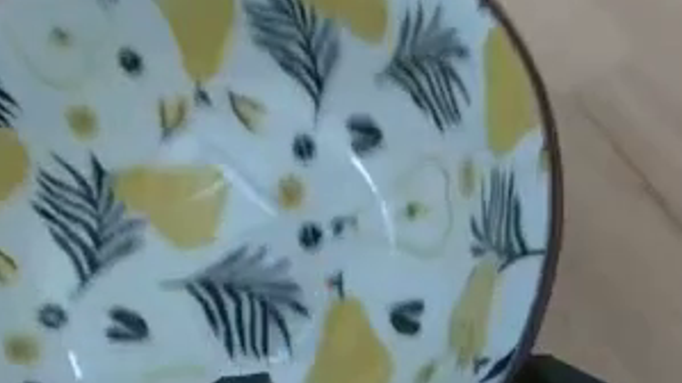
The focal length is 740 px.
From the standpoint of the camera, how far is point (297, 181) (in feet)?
0.500

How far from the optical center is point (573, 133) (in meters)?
0.170

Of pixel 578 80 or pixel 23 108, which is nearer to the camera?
pixel 23 108

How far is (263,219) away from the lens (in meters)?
0.152

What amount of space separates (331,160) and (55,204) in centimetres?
5.6

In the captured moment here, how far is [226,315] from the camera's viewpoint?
0.147 m

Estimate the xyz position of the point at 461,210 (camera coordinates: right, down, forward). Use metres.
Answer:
(0.021, 0.004, 0.130)

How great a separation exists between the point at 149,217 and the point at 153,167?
1.0 cm

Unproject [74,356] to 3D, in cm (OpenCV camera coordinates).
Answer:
(-5.2, 3.2, 14.1)

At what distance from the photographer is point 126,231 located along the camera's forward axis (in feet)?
0.496

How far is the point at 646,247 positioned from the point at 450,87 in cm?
5.8

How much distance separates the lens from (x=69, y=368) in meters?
0.139

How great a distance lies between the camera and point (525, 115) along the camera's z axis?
11.4cm

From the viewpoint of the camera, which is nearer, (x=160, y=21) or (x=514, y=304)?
(x=514, y=304)

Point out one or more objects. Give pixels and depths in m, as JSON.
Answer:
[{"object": "pear-patterned bowl", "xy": [192, 210], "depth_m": 0.153}]

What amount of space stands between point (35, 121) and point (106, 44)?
0.020m

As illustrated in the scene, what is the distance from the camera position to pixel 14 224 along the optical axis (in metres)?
0.142
